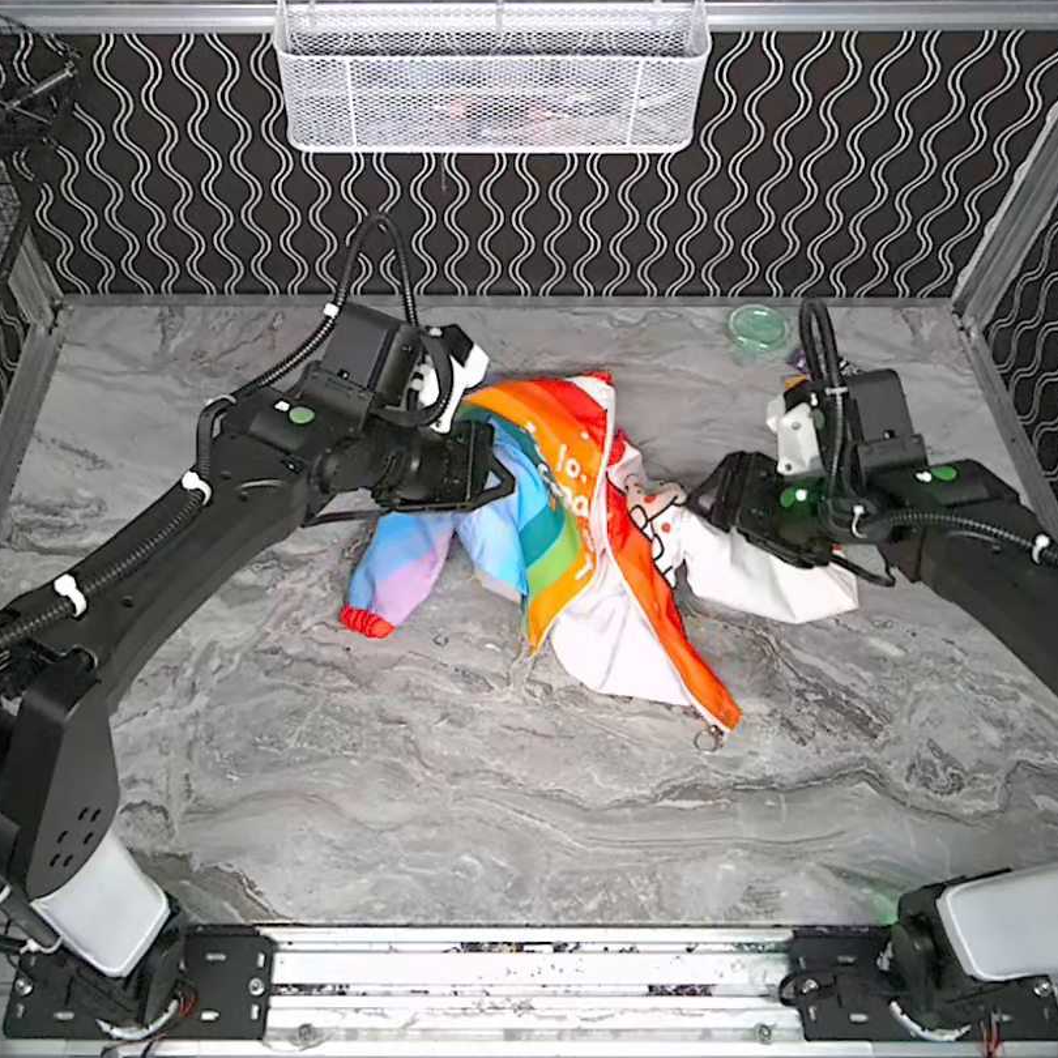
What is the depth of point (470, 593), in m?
0.97
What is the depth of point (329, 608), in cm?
96.2
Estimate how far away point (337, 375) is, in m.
0.66
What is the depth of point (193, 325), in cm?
120.3
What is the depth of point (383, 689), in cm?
91.2
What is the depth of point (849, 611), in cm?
94.5
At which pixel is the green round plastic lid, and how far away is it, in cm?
(755, 324), 118.2 cm
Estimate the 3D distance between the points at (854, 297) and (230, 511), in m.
0.99
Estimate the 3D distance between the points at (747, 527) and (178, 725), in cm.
53.6
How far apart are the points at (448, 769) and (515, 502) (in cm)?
25.3
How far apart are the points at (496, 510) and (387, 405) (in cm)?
15.7
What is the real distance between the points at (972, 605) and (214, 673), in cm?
65.3
